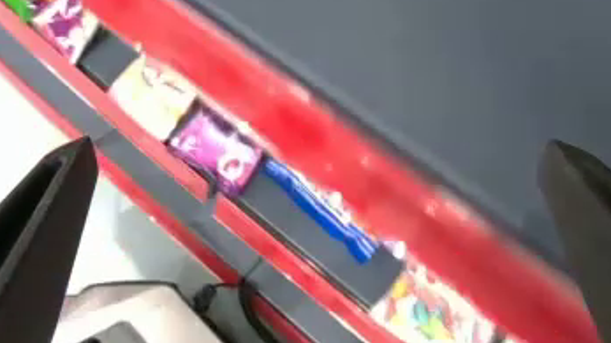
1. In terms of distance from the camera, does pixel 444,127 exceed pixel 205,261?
No
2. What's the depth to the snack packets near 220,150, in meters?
~0.700 m
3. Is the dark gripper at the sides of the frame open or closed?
Open, jaws apart
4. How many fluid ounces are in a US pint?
A US pint is 16 US fluid ounces.
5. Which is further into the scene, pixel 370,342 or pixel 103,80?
Pixel 103,80
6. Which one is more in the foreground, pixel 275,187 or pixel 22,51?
Pixel 275,187
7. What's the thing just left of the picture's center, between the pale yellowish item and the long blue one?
It's a shiny purple packet with some pale markings on it.
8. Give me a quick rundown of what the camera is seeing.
A blurry view looks down on a dark shelf with red edging that runs diagonally across the frame. Several colorful packets sit in a row along it, with dark gripper fingers at the left and right edges. A pale device with a black cable is at the lower left.
